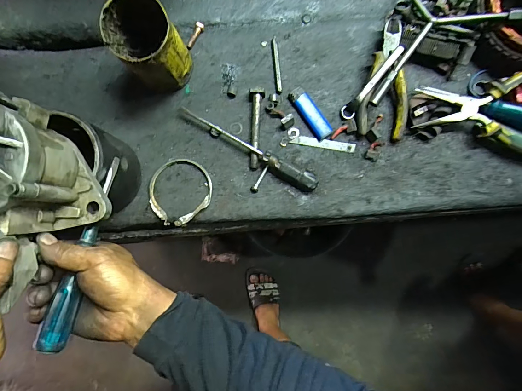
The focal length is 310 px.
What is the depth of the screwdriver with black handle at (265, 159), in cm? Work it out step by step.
Edges: (179, 110), (315, 187)
True span across the line of sight ≈ 22.0 cm
Span in pixels = √((315 − 179)² + (187 − 110)²) = 156 px
Distance from the camera = focal length × true span / span in pixels = 310 × 22.0 / 156 = 43.7 cm
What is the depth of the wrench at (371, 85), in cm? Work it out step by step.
Edges: (404, 49), (342, 117)
True span across the line of sight ≈ 12.4 cm
Span in pixels = √((404 − 342)² + (117 − 49)²) = 92 px
Distance from the camera = focal length × true span / span in pixels = 310 × 12.4 / 92 = 41.8 cm
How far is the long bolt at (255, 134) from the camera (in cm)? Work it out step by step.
Edges: (256, 88), (256, 169)
True span across the line of sight ≈ 11.5 cm
Span in pixels = 169 − 88 = 81 px
Distance from the camera = focal length × true span / span in pixels = 310 × 11.5 / 81 = 44.0 cm
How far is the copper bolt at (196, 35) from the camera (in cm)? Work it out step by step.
Edges: (201, 22), (190, 50)
True span across the line of sight ≈ 4.3 cm
Span in pixels = √((201 − 190)² + (50 − 22)²) = 30 px
Distance from the camera = focal length × true span / span in pixels = 310 × 4.3 / 30 = 44.4 cm
